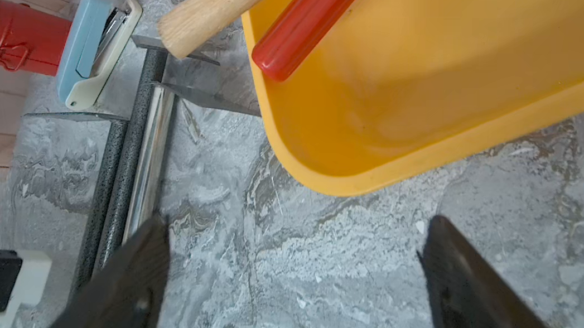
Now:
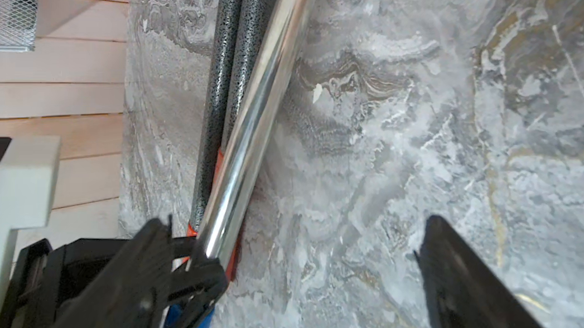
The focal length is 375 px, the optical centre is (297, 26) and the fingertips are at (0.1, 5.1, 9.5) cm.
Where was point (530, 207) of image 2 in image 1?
[263, 281]
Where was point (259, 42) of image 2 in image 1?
[128, 198]
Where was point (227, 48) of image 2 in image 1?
[102, 205]
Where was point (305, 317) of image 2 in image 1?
out of view
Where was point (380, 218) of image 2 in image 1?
[197, 319]
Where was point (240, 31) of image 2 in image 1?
[114, 190]
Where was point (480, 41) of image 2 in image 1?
[246, 187]
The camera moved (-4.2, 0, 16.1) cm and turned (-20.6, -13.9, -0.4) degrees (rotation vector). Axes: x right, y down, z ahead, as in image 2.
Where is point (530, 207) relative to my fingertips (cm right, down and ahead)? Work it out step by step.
Same point in image 1: (263, 281)
Lens distortion: small
Without the rotation = (263, 281) rotated by (20.6, 13.9, 0.4) degrees = (353, 118)
Parallax in x = 353 - 530 = -177 px
Pixels from centre = 353 - 297 = 56 px
Depth = (focal length · move right - pixels from centre · move ahead) / parallax = (375 · (-4.2) - 56 · 16.1) / (-177) = (-1575 - 901.6) / (-177) = -2476.6 / (-177) = 14.0 cm
Right of the camera ≈ 8.8 cm
Down from the camera ≈ 6.3 cm
From the fingertips = (right, down, depth) - fingertips = (8.8, 6.3, 14.0) - (0.1, 5.1, 9.5) = (8.7, 1.2, 4.5) cm
Between the fingers? no
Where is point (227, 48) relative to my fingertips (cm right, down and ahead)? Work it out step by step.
Same point in image 1: (102, 205)
Lens distortion: small
Without the rotation = (102, 205) rotated by (20.6, 13.9, 0.4) degrees = (218, 49)
Parallax in x = 218 - 227 = -9 px, too small to triangulate
Estimated depth ≈ 27.9 cm
Right of the camera = (x - centre x) · depth / focal length = (227 - 297) · 27.9 / 375 = -5.2 cm
Down from the camera = (y - centre y) · depth / focal length = (48 - 26) · 27.9 / 375 = 1.6 cm
From the fingertips = (right, down, depth) - fingertips = (-5.2, 1.6, 27.9) - (0.1, 5.1, 9.5) = (-5.3, -3.5, 18.4) cm
Between the fingers? no
